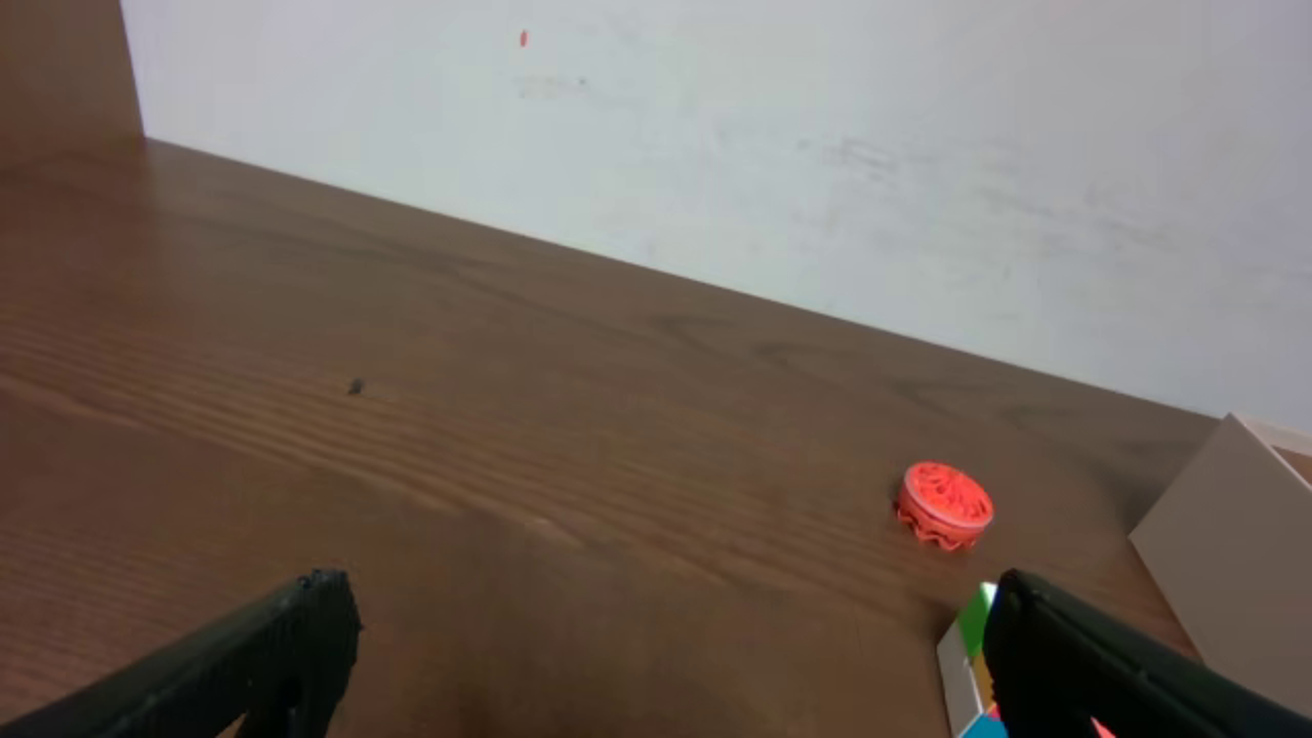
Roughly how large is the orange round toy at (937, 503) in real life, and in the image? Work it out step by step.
True span ≈ 5.0 cm
Edge pixels: (900, 490), (988, 522)
Span in pixels = sqrt((988 - 900)^2 + (522 - 490)^2) = 94 px
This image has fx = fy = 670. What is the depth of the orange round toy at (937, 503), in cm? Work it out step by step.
Depth = focal length * true span / span in pixels = 670 * 5.0 / 94 = 35.6 cm
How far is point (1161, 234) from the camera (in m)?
0.540
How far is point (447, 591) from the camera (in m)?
0.287
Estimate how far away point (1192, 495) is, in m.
0.385
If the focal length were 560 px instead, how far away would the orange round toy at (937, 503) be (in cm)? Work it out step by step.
Depth = focal length * true span / span in pixels = 560 * 5.0 / 94 = 29.8 cm
